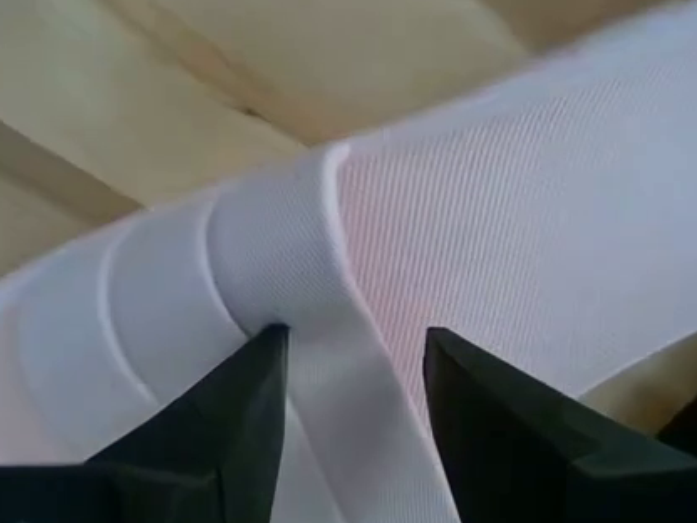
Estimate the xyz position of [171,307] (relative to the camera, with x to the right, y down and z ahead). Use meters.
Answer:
(-0.039, 0.010, 0.116)

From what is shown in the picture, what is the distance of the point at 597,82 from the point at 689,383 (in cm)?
11.1

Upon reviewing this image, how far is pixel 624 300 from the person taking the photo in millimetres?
155

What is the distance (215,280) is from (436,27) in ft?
0.257

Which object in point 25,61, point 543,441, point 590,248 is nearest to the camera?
point 543,441

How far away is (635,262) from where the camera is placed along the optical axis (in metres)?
0.152

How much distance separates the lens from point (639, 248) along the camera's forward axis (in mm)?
151

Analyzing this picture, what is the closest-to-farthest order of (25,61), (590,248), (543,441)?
(543,441) < (25,61) < (590,248)

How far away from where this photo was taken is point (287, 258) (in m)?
0.113

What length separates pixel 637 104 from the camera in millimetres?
140

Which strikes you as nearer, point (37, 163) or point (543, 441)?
point (543, 441)

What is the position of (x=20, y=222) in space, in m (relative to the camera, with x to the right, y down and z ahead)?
(-0.084, -0.010, 0.133)

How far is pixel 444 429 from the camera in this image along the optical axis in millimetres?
94

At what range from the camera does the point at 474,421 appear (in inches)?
3.20

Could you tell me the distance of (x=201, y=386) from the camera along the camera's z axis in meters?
0.076

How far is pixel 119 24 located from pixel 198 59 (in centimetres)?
1.9

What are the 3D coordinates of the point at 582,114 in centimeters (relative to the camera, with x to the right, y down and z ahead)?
(5.7, -3.6, 13.7)

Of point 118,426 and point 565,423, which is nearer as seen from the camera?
point 565,423

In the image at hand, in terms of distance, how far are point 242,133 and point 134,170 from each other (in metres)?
0.028

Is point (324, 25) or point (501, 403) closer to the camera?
point (501, 403)

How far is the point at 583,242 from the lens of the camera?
146 millimetres

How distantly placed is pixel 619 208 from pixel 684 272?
30 millimetres

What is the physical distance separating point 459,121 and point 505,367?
0.068 metres
